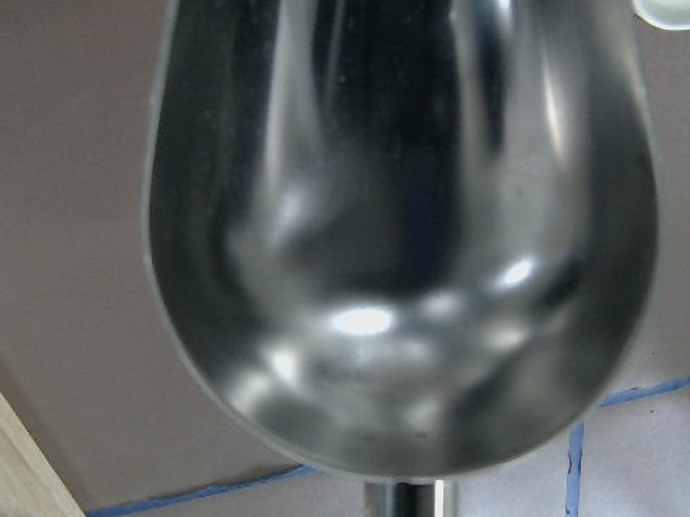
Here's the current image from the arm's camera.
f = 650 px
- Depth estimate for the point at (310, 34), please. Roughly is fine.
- 13 cm.
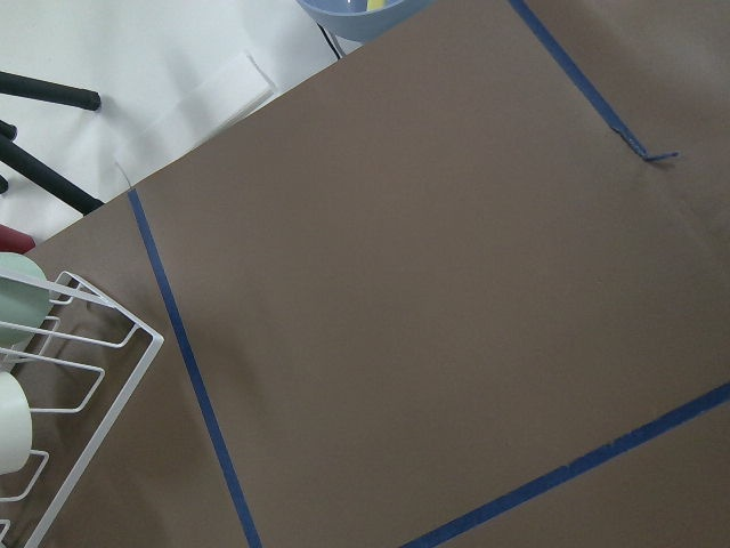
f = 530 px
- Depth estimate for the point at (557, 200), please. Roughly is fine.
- 41 cm.
